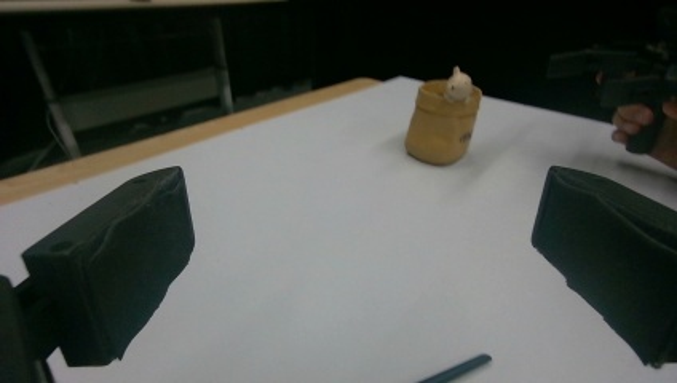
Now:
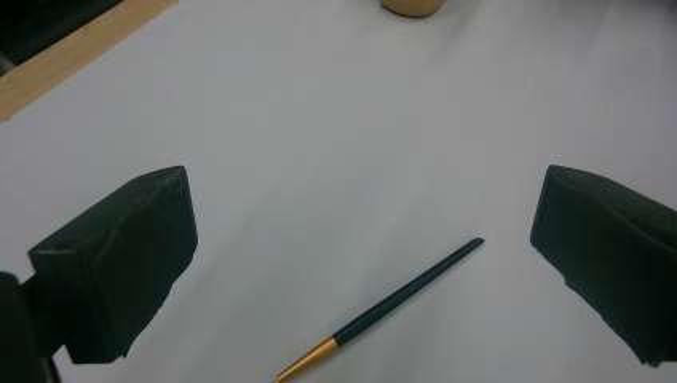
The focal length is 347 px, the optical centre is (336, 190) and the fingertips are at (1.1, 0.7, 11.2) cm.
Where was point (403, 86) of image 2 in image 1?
[419, 212]
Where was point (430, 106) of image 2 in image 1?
[443, 230]
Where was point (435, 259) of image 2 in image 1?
[444, 364]
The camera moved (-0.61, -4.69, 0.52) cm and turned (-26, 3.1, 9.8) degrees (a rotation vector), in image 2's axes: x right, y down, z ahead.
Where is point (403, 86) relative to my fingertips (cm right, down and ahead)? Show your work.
In image 1: (419, 212)
Lens distortion: small
Without the rotation = (419, 212) rotated by (26, -3.1, -9.8) degrees = (394, 34)
Disparity in y = 34 - 86 = -52 px
Pixels from centre = 34 - 190 = -156 px
Depth = (focal length * move down - pixels from centre * move ahead) / disparity = (347 * (-4.69) - (-156) * 0.52) / (-52) = (-1627.43 - (-81.12)) / (-52) = -1546.31 / (-52) = 29.7 cm
Right of the camera = (x - centre x) * depth / focal length = (403 - 336) * 29.7 / 347 = 5.7 cm
Down from the camera = (y - centre y) * depth / focal length = (86 - 190) * 29.7 / 347 = -8.9 cm
From the fingertips = (right, down, depth) - fingertips = (5.7, -8.9, 29.7) - (1.1, 0.7, 11.2) = (4.6, -9.6, 18.5) cm
Would the fingertips close on that exact spot? no
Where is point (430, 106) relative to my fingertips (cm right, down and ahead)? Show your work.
In image 1: (443, 230)
Lens distortion: small
Without the rotation = (443, 230) rotated by (26, -3.1, -9.8) degrees = (420, 50)
Disparity in y = 50 - 106 = -56 px
Pixels from centre = 50 - 190 = -140 px
Depth = (focal length * move down - pixels from centre * move ahead) / disparity = (347 * (-4.69) - (-140) * 0.52) / (-56) = (-1627.43 - (-72.8)) / (-56) = -1554.63 / (-56) = 27.8 cm
Right of the camera = (x - centre x) * depth / focal length = (430 - 336) * 27.8 / 347 = 7.5 cm
Down from the camera = (y - centre y) * depth / focal length = (106 - 190) * 27.8 / 347 = -6.7 cm
From the fingertips = (right, down, depth) - fingertips = (7.5, -6.7, 27.8) - (1.1, 0.7, 11.2) = (6.4, -7.4, 16.6) cm
Would the fingertips close on that exact spot? no
